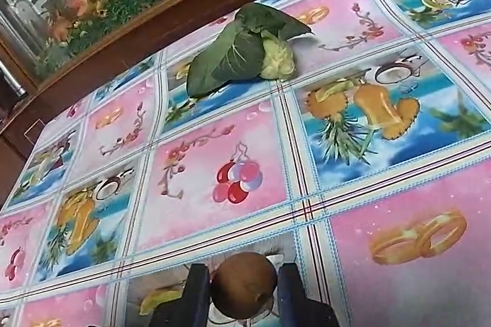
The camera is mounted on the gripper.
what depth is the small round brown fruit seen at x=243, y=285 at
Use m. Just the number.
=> 0.12
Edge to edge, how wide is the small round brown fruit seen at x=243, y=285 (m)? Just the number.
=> 0.03
